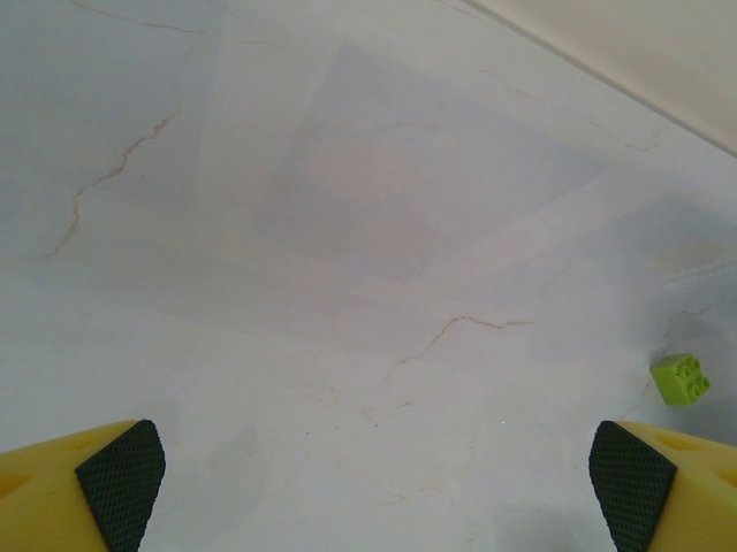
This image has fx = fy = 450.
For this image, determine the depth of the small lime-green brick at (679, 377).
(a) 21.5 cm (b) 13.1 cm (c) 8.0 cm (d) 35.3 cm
(d)

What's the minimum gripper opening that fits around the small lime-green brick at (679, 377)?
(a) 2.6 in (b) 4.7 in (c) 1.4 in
(c)

